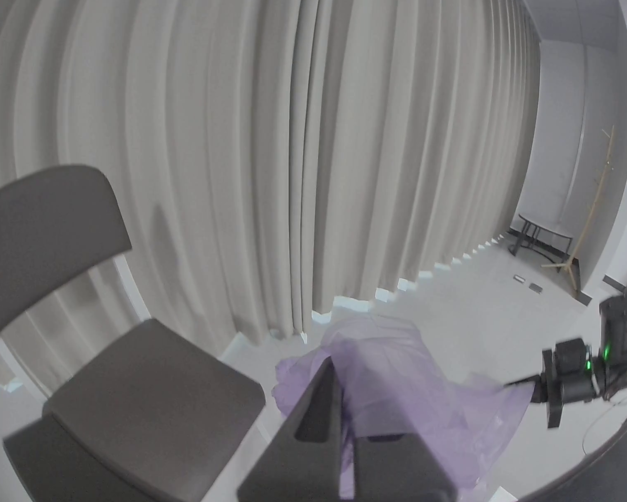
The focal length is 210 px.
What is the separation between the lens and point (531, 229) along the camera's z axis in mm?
1982

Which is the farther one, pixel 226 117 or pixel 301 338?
pixel 301 338

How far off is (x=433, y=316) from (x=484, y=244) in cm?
151.1

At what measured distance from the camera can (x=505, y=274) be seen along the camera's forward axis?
139.5 cm

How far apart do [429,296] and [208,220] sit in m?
1.25

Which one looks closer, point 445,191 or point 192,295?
point 192,295

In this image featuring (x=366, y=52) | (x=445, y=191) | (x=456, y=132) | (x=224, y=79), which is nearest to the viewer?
(x=224, y=79)

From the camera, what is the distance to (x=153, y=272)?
65.2 cm

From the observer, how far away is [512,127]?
121.4cm

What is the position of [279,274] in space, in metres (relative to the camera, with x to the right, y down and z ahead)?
(-0.123, 0.085, 0.765)

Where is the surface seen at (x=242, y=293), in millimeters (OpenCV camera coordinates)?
(-263, 155, 772)

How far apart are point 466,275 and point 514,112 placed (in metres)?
1.54

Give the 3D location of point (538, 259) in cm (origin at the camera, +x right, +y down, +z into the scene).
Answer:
(253.5, 10.9, 163.9)

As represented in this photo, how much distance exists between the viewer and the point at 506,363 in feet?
2.35

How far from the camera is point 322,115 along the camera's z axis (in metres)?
0.68

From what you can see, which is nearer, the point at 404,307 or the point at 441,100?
the point at 441,100

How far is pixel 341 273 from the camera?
1057mm

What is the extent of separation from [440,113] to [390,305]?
107.5cm

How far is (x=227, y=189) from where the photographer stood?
59.9cm

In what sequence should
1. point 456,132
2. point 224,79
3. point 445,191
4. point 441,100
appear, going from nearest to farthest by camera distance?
point 224,79 → point 441,100 → point 456,132 → point 445,191

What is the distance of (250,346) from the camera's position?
910mm

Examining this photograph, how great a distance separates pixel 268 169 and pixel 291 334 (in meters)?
0.69

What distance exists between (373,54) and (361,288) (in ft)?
3.47
